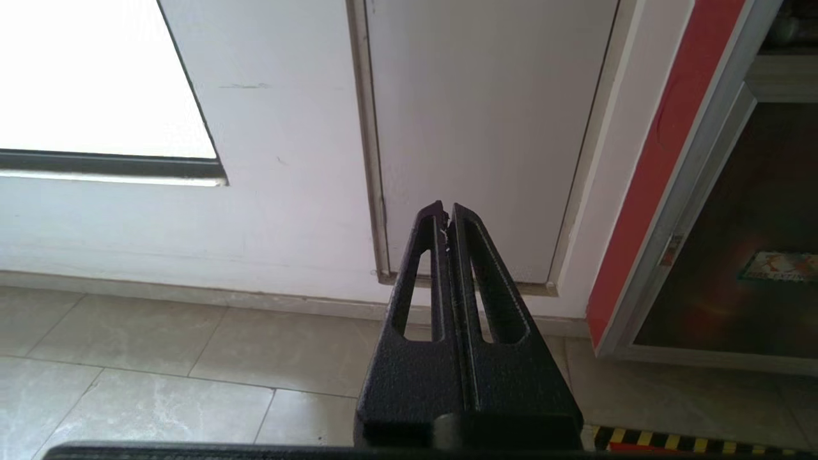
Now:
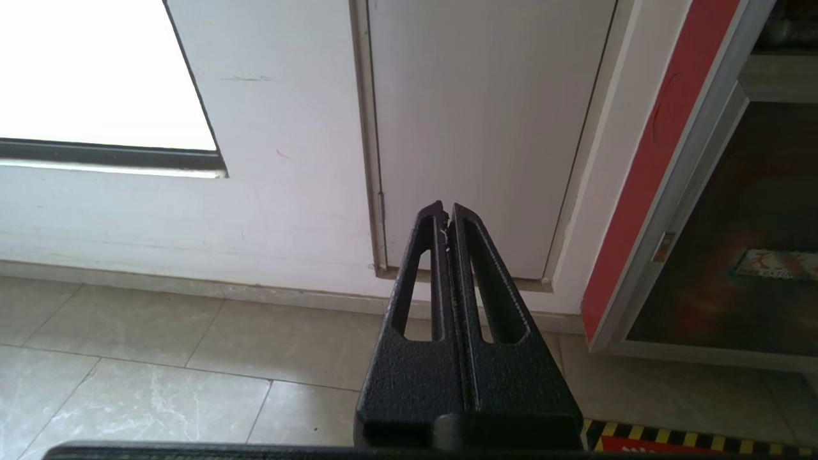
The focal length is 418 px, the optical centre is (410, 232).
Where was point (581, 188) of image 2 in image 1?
[585, 191]
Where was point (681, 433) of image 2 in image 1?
[691, 439]
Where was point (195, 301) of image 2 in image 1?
[197, 310]
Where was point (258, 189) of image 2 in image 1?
[259, 196]
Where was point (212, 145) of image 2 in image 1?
[212, 154]
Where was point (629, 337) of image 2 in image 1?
[636, 341]
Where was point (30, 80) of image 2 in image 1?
[30, 91]
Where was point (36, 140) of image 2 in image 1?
[36, 151]
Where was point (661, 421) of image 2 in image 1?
[670, 427]
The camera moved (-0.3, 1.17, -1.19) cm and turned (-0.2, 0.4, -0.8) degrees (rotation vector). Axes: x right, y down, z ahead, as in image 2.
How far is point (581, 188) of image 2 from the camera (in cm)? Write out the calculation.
In image 1: (585, 191)
Lens distortion: small
Without the rotation = (585, 191) rotated by (0.2, -0.4, 0.8) degrees = (582, 192)
Parallax in y = 192 - 188 = 4 px, too small to triangulate
Estimated depth ≈ 107.5 cm
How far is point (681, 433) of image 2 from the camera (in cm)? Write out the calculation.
In image 1: (691, 439)
Lens distortion: small
Without the rotation = (691, 439) rotated by (0.2, -0.4, 0.8) degrees = (683, 440)
Parallax in y = 440 - 433 = 7 px, too small to triangulate
Estimated depth ≈ 115.8 cm
